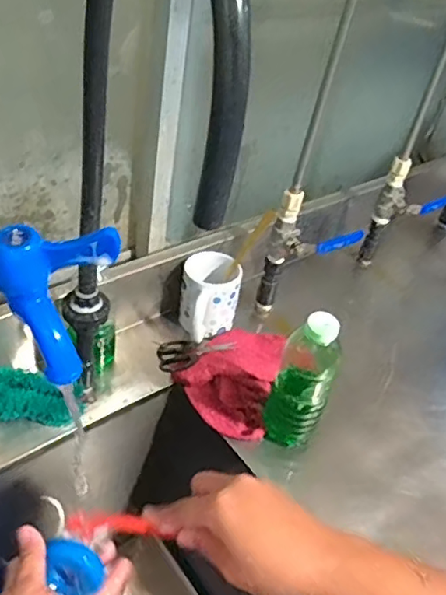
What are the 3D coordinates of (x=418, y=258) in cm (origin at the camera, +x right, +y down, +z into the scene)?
(34.5, -7.2, 103.7)

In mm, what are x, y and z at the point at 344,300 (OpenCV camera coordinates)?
(209, 3, 1008)

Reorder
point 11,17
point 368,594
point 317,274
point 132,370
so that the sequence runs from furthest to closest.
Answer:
point 317,274 > point 132,370 > point 11,17 > point 368,594

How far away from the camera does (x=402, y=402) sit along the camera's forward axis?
0.778 m

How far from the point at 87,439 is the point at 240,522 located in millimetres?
397

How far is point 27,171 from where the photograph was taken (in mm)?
715

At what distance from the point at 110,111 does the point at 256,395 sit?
424 mm

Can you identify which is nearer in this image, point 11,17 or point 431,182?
point 11,17

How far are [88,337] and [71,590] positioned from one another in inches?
10.95

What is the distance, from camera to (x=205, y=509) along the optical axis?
1.391ft

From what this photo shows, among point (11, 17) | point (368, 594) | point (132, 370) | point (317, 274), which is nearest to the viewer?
point (368, 594)

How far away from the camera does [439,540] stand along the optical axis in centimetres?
67.0

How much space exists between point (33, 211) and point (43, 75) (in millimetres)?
183

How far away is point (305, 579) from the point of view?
15.35 inches

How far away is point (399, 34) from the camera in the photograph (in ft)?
3.260

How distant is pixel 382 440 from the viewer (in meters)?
0.733

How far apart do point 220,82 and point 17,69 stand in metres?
0.450

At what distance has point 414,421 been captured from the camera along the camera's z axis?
768mm

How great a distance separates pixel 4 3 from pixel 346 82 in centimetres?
65.3

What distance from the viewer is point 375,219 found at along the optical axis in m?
0.962

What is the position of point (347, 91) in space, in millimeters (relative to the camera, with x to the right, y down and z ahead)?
(229, -383, 1042)

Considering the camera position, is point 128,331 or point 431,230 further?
point 431,230

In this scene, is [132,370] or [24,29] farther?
[132,370]
